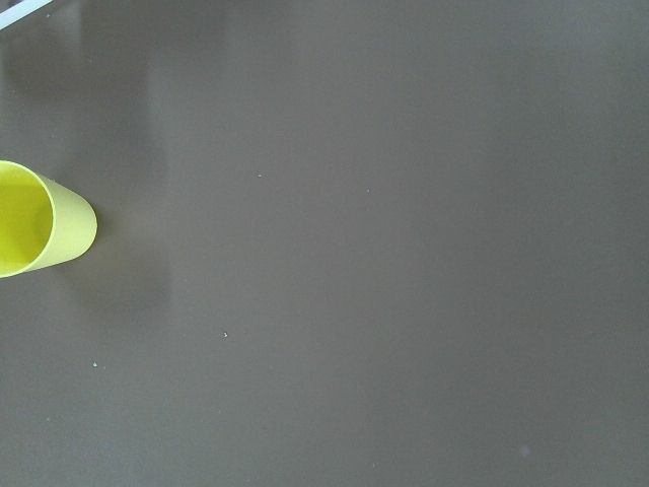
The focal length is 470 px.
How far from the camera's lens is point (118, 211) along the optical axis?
382 mm

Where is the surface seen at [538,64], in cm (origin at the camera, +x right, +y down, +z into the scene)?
(17.7, -15.1, 39.1)

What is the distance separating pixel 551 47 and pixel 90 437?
0.49 meters

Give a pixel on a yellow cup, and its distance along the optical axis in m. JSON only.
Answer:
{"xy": [31, 217], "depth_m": 0.368}

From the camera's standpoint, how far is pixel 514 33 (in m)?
0.39

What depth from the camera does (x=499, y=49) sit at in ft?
1.28

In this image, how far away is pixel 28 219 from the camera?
0.36m

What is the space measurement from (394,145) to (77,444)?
0.35m

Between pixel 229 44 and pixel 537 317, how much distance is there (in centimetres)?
33.7

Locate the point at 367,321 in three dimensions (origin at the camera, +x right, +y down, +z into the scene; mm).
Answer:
(35, 61, 385)

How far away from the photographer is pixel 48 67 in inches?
15.04

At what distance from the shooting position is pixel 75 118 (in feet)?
1.25

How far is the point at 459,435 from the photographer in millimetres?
385

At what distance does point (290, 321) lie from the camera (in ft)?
1.26

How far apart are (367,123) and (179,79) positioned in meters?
0.16
